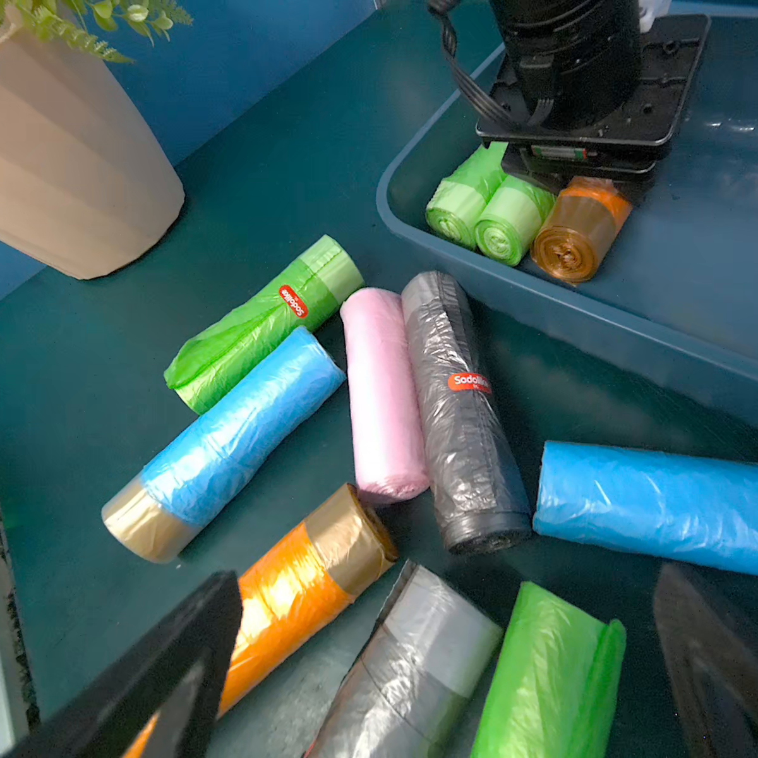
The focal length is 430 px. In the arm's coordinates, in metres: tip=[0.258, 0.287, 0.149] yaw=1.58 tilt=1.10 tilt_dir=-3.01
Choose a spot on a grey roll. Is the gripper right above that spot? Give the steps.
Grey roll: pixel (482, 509)
Where the gripper would land: (500, 646)
Gap right in the picture ~ -0.002 m
Gap up in the picture ~ 0.049 m
Picture right, in the arm's axes = (cos(yaw), sin(yaw)) = (cos(1.58), sin(1.58)) = (-0.009, 1.000)
Picture up, in the arm's axes = (-sin(yaw), cos(yaw)) = (-1.000, -0.009)
Move = gap right * picture right + gap up * picture up = -0.002 * (-0.009, 1.000) + 0.049 * (-1.000, -0.009) = (-0.049, -0.002) m
Goal = tip + move = (0.258, 0.287) + (-0.049, -0.002) = (0.209, 0.285) m
Length of the move = sqrt((-0.049)**2 + (-0.002)**2) = 0.049 m
Lined up (within 0.02 m)? 0.049 >= 0.02, so no
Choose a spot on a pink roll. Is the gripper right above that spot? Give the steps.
Pink roll: pixel (386, 422)
Where the gripper would land: (500, 646)
Gap right in the picture ~ -0.055 m
Gap up in the picture ~ 0.103 m
Picture right, in the arm's axes = (cos(yaw), sin(yaw)) = (cos(1.58), sin(1.58)) = (-0.009, 1.000)
Picture up, in the arm's axes = (-sin(yaw), cos(yaw)) = (-1.000, -0.009)
Move = gap right * picture right + gap up * picture up = -0.055 * (-0.009, 1.000) + 0.103 * (-1.000, -0.009) = (-0.103, -0.056) m
Goal = tip + move = (0.258, 0.287) + (-0.103, -0.056) = (0.155, 0.231) m
Length of the move = sqrt((-0.103)**2 + (-0.056)**2) = 0.117 m
Lined up (within 0.02 m)? 0.117 >= 0.02, so no
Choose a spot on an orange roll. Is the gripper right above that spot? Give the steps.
Orange roll: pixel (335, 554)
Where the gripper would land: (500, 646)
Gap right in the picture ~ -0.076 m
Gap up in the picture ~ 0.036 m
Picture right, in the arm's axes = (cos(yaw), sin(yaw)) = (cos(1.58), sin(1.58)) = (-0.009, 1.000)
Picture up, in the arm's axes = (-sin(yaw), cos(yaw)) = (-1.000, -0.009)
Move = gap right * picture right + gap up * picture up = -0.076 * (-0.009, 1.000) + 0.036 * (-1.000, -0.009) = (-0.035, -0.076) m
Goal = tip + move = (0.258, 0.287) + (-0.035, -0.076) = (0.223, 0.211) m
Length of the move = sqrt((-0.035)**2 + (-0.076)**2) = 0.084 m
Lined up (within 0.02 m)? 0.084 >= 0.02, so no
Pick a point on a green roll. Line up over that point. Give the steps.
Green roll: pixel (314, 285)
Where the gripper would land: (500, 646)
Gap right in the picture ~ -0.116 m
Gap up in the picture ~ 0.211 m
Picture right, in the arm's axes = (cos(yaw), sin(yaw)) = (cos(1.58), sin(1.58)) = (-0.009, 1.000)
Picture up, in the arm's axes = (-sin(yaw), cos(yaw)) = (-1.000, -0.009)
Move = gap right * picture right + gap up * picture up = -0.116 * (-0.009, 1.000) + 0.211 * (-1.000, -0.009) = (-0.210, -0.118) m
Goal = tip + move = (0.258, 0.287) + (-0.210, -0.118) = (0.048, 0.169) m
Length of the move = sqrt((-0.210)**2 + (-0.118)**2) = 0.241 m
Lined up before the move (within 0.02 m)? 0.241 >= 0.02, so no
